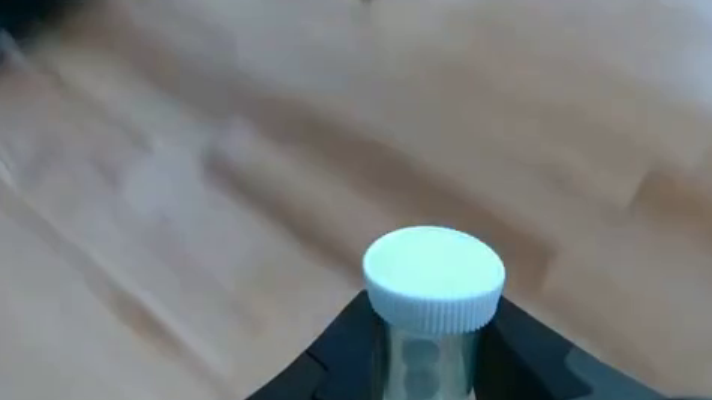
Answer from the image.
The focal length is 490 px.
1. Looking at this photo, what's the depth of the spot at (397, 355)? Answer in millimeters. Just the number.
88
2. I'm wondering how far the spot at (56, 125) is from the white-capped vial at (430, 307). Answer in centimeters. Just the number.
38.2
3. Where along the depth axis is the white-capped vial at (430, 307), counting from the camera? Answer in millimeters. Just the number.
82
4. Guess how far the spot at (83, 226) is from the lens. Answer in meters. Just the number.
0.333
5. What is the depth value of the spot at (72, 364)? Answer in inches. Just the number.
11.6
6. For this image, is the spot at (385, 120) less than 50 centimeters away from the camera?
yes
